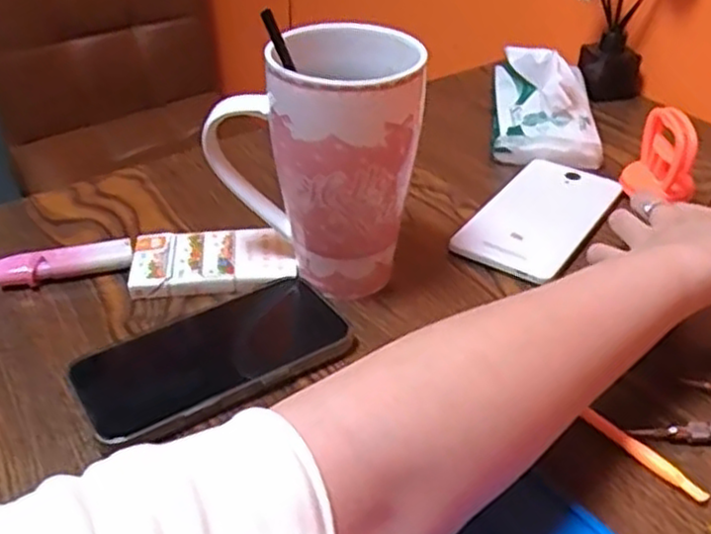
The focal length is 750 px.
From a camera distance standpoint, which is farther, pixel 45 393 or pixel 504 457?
pixel 45 393

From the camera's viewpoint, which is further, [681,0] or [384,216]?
[681,0]

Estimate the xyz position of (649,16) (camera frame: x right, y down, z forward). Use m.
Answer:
(0.280, -0.239, 0.702)

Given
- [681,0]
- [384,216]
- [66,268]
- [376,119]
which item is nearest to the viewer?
[376,119]

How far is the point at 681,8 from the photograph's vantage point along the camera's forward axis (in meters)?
0.682

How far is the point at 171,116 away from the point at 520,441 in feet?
4.143

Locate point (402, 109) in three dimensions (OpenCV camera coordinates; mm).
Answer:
(25, -84, 396)

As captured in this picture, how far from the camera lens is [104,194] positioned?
1.883 feet

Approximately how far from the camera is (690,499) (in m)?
0.355

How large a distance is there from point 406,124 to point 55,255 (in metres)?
0.250

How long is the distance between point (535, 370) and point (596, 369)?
4.7cm

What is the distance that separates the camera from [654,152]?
0.574 m

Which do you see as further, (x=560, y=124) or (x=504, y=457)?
(x=560, y=124)

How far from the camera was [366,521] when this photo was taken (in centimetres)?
24.7

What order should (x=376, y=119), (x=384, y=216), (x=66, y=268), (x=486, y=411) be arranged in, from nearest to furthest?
(x=486, y=411)
(x=376, y=119)
(x=384, y=216)
(x=66, y=268)

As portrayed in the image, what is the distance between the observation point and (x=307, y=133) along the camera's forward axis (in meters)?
0.396

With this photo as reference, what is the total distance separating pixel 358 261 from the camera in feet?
1.499

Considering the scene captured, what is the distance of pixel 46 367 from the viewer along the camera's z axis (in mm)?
427

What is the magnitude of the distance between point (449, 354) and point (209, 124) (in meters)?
0.228

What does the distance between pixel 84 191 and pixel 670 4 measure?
0.545 meters

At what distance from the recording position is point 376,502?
25.0 centimetres

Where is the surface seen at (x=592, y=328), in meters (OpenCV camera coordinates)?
(0.099, 0.026, 0.314)

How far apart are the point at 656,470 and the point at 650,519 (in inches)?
1.06
